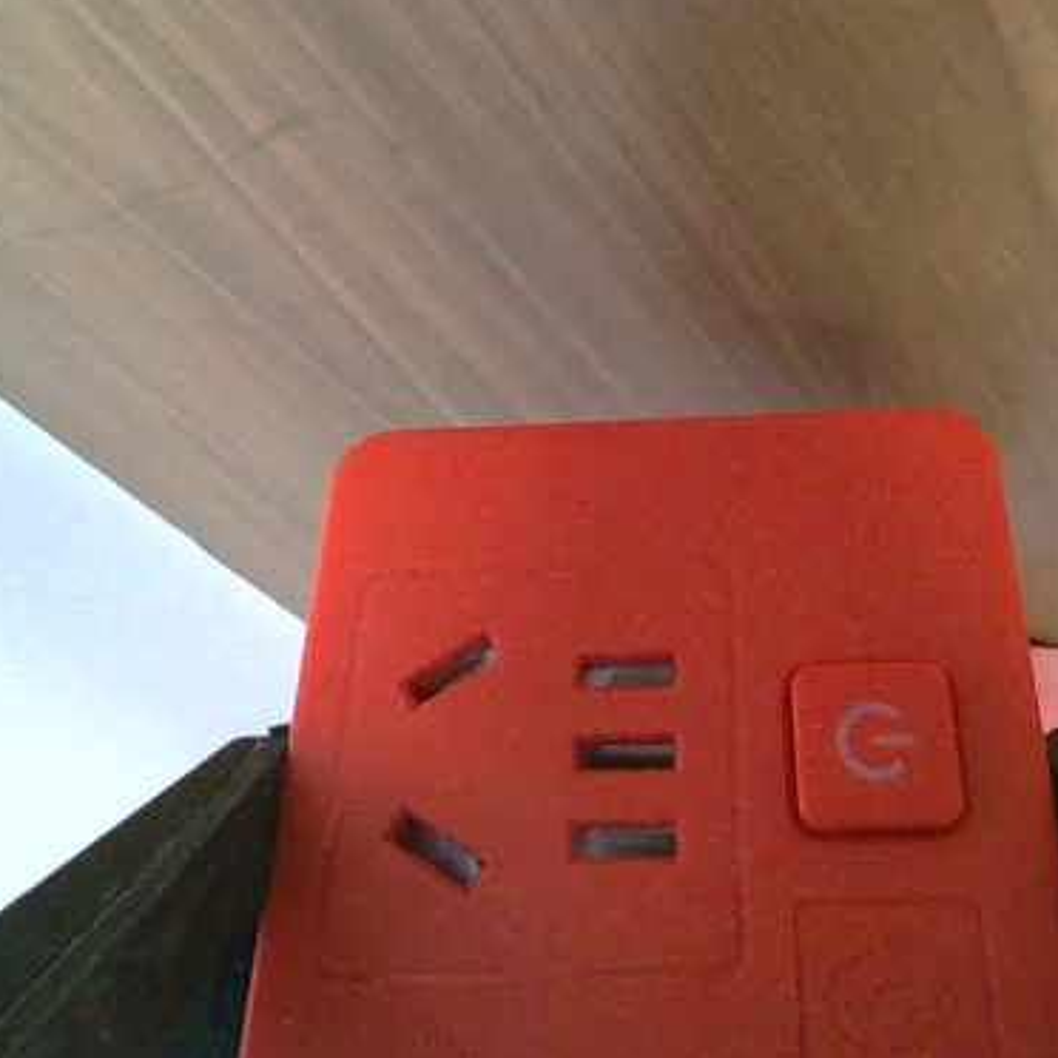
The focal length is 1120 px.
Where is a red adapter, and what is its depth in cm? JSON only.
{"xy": [666, 783], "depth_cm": 8.3}
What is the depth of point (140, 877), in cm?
7.0
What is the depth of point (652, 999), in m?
0.08
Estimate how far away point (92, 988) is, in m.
0.06
